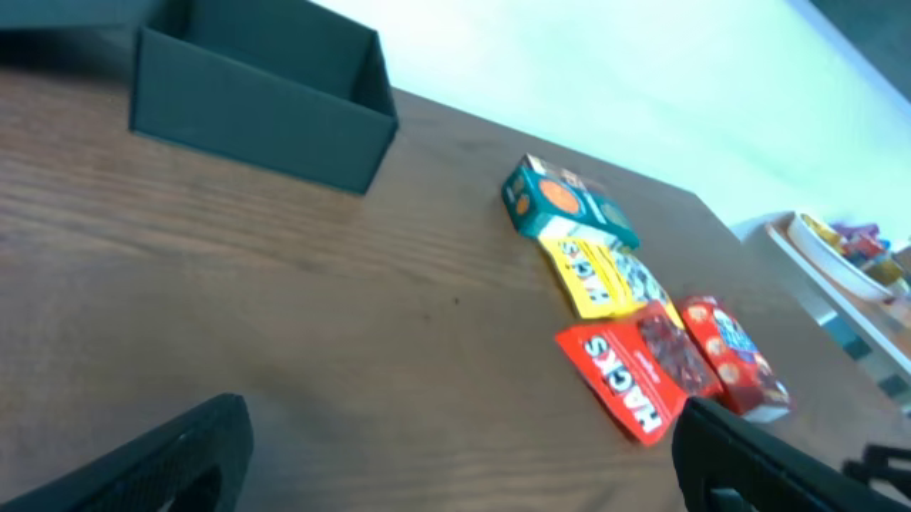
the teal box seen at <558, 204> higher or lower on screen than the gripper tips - higher
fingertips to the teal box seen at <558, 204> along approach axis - 16.5 inches
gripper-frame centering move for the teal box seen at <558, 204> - 4.3 inches to the right and 4.0 inches down
